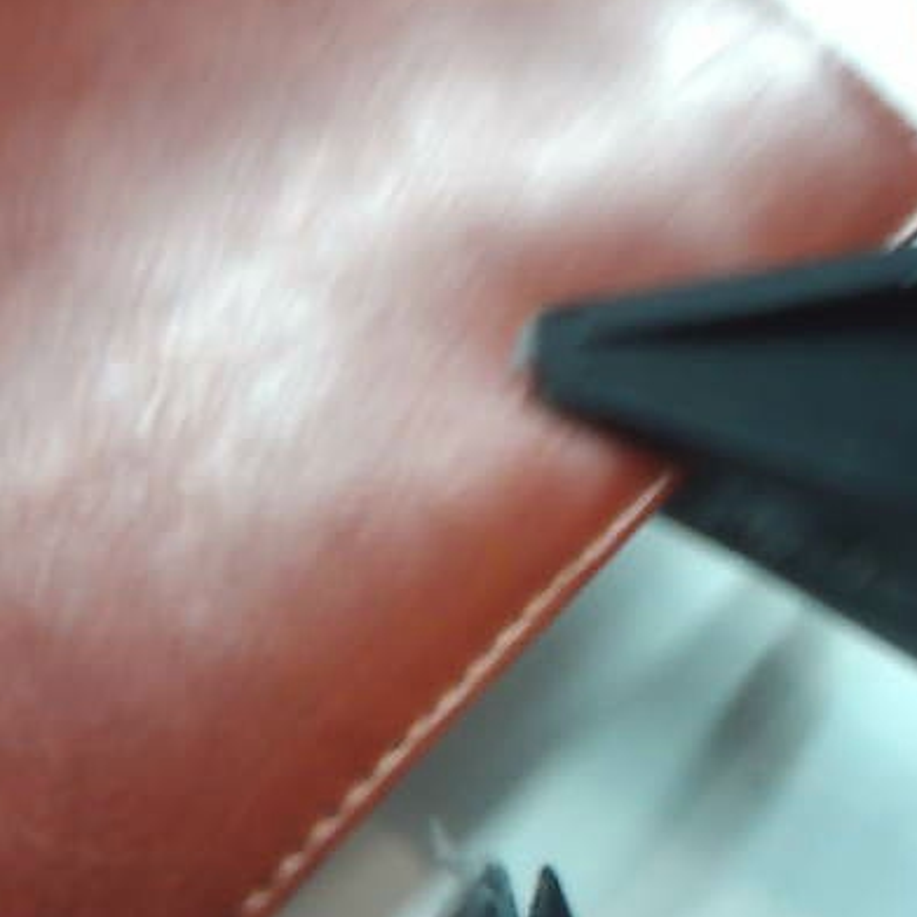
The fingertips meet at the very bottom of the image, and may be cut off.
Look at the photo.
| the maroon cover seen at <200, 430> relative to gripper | Left 1.3 in / up 1.2 in / forward 1.3 in. |
